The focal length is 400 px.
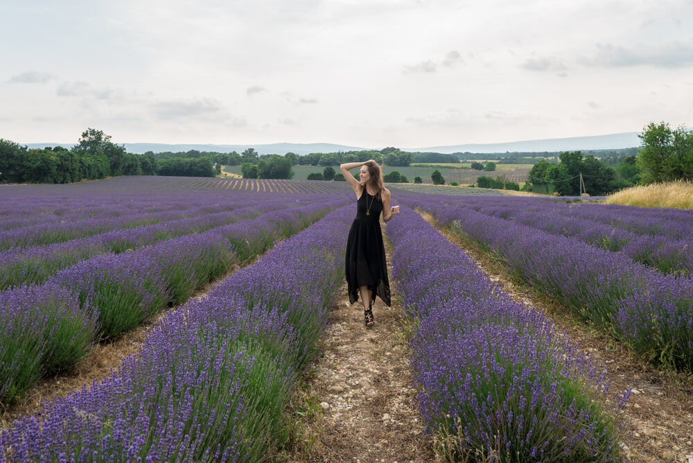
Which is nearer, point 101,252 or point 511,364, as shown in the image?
point 511,364

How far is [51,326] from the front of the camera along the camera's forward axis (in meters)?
2.48

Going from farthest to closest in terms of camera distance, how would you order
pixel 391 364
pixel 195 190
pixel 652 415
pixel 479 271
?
pixel 195 190 → pixel 479 271 → pixel 391 364 → pixel 652 415

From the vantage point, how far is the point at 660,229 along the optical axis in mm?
6145

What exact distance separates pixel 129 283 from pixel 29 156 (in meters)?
48.9

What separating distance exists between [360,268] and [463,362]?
6.60ft

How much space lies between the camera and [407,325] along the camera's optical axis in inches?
130

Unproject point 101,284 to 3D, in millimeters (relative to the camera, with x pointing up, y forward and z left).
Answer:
(-433, 3256, 2001)

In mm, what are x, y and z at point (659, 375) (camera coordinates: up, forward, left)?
(-920, 2551, -2002)

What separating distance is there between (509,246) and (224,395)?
4.83m

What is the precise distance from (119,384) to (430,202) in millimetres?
18736

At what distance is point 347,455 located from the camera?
1913mm

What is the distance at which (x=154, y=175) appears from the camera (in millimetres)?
66562

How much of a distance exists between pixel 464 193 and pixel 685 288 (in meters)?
37.8

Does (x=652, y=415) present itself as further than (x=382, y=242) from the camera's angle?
No

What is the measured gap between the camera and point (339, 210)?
1184 centimetres

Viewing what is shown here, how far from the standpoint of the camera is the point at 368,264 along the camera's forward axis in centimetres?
374

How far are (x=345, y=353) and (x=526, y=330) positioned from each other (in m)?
1.52

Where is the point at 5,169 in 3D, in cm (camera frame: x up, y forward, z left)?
(624, 4009, 3433)

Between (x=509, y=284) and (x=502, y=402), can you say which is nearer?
(x=502, y=402)

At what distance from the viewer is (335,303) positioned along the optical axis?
14.9ft

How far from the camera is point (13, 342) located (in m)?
2.15

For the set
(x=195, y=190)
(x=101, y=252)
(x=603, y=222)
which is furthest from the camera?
(x=195, y=190)
